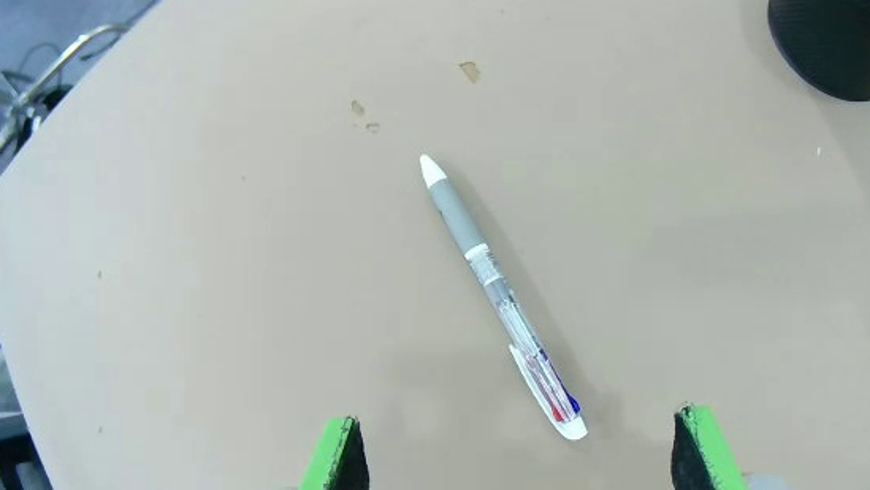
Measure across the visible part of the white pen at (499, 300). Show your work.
True size ~ 14.0 cm
Endpoints: (419, 160), (578, 438)
Size in the image = sqrt((578 - 419)**2 + (438 - 160)**2) = 320 px
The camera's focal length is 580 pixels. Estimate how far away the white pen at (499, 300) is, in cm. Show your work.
Depth = focal length * true size / size in the image = 580 * 14.0 / 320 = 25.4 cm
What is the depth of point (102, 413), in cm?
27.4
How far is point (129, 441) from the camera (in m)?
0.270
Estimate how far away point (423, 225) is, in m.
0.258
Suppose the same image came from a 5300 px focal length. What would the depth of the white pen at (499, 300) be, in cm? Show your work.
Depth = focal length * true size / size in the image = 5300 * 14.0 / 320 = 231.9 cm
